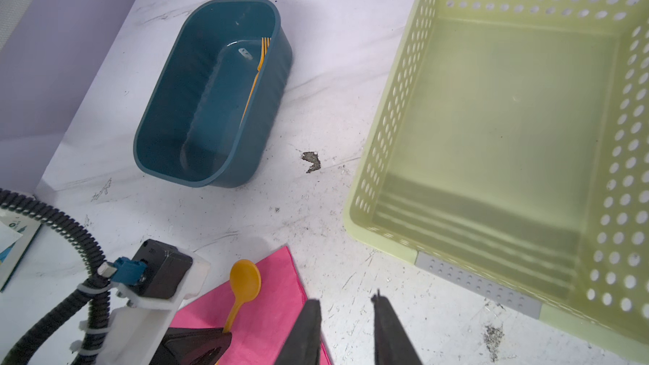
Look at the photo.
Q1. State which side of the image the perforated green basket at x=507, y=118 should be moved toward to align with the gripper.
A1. left

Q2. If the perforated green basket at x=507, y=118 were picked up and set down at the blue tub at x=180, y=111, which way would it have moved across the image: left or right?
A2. left

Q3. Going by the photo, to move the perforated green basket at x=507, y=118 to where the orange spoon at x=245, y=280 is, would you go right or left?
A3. left

